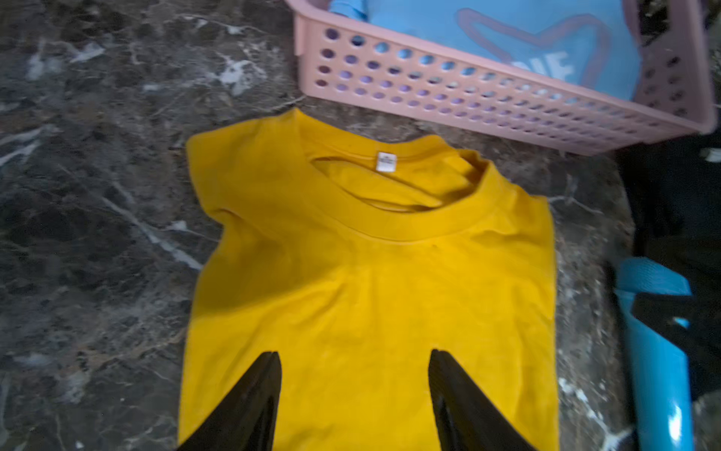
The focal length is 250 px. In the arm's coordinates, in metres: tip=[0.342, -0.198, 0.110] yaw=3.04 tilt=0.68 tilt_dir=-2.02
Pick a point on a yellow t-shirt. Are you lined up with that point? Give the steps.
Yellow t-shirt: pixel (364, 268)
Going straight down, the gripper lands at: (322, 318)
Gap right in the picture: about 0.030 m
Gap up in the picture: about 0.031 m
Picture right, in the arm's axes = (cos(yaw), sin(yaw)) = (cos(3.04), sin(3.04)) = (-0.995, 0.101)
Picture up, in the arm's axes = (-sin(yaw), cos(yaw)) = (-0.101, -0.995)
Move = gap right * picture right + gap up * picture up = 0.030 * (-0.995, 0.101) + 0.031 * (-0.101, -0.995) = (-0.033, -0.028) m
New position = tip + move = (0.342, -0.198) + (-0.033, -0.028) = (0.309, -0.226) m
Distance to move = sqrt((-0.033)^2 + (-0.028)^2) = 0.043 m
Lined up (within 0.02 m)? 0.043 >= 0.02, so no
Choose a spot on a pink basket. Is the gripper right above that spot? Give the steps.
Pink basket: pixel (484, 96)
Going straight down, the gripper lands at: (322, 318)
Gap right in the picture: about 0.112 m
Gap up in the picture: about 0.148 m
Picture right, in the arm's axes = (cos(yaw), sin(yaw)) = (cos(3.04), sin(3.04)) = (-0.995, 0.101)
Picture up, in the arm's axes = (-sin(yaw), cos(yaw)) = (-0.101, -0.995)
Move = gap right * picture right + gap up * picture up = 0.112 * (-0.995, 0.101) + 0.148 * (-0.101, -0.995) = (-0.126, -0.136) m
New position = tip + move = (0.342, -0.198) + (-0.126, -0.136) = (0.216, -0.334) m
Distance to move = sqrt((-0.126)^2 + (-0.136)^2) = 0.185 m
Lined up (within 0.02 m)? 0.185 >= 0.02, so no
